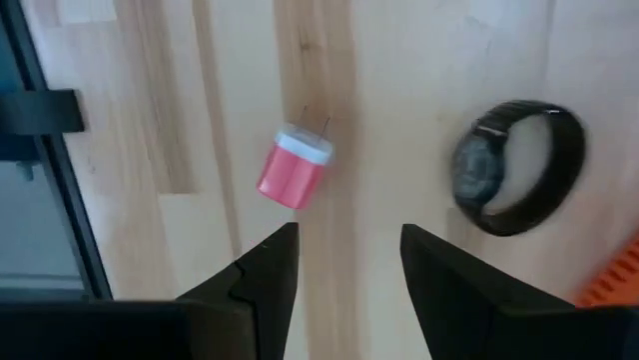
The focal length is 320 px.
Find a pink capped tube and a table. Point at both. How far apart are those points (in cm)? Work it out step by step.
Pink capped tube: at (295, 167), depth ~ 15.9 cm
Table: at (400, 90), depth ~ 17.0 cm
Offset in the image plane ~ 6.8 cm
Depth offset = 17.0 - 15.9 = 1.1 cm
Distance = sqrt(offset in the image plane**2 + depth offset**2) = sqrt(6.8**2 + 1.1**2) = 6.9 cm
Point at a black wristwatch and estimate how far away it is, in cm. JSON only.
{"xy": [517, 166], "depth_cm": 17.4}
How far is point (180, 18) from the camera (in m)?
0.171
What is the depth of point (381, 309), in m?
0.213
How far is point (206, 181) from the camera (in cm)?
20.0
